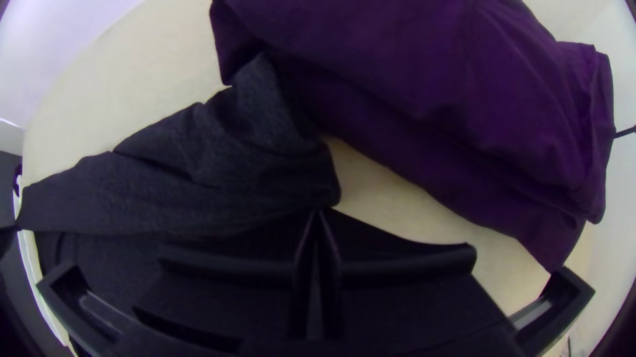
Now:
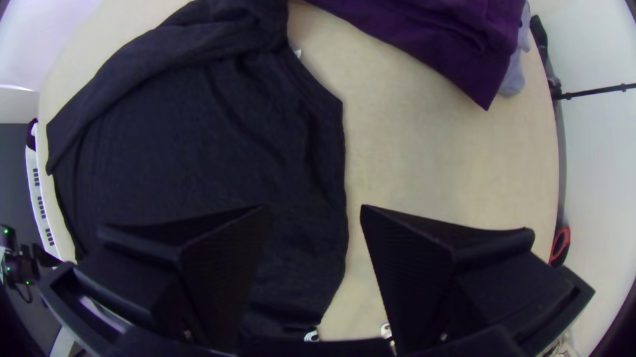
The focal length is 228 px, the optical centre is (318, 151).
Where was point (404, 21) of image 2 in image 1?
[503, 194]
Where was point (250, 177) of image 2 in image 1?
out of view
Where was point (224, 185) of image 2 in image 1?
out of view
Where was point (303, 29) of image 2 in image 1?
[346, 195]
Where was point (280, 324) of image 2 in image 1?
out of view
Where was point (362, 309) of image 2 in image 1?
out of view
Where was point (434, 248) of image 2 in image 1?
on the gripper
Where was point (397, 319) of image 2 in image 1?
on the gripper
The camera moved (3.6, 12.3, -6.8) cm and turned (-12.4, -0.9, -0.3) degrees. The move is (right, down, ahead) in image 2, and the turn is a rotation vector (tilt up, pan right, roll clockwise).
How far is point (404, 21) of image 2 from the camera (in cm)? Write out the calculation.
Same point in image 1: (503, 194)
Lens distortion: too large to triangulate
Depth by eye ≈ 17.2 cm
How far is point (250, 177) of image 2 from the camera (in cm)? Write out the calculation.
Same point in image 1: out of view, so can't triangulate
Depth by eye ≈ 21.7 cm
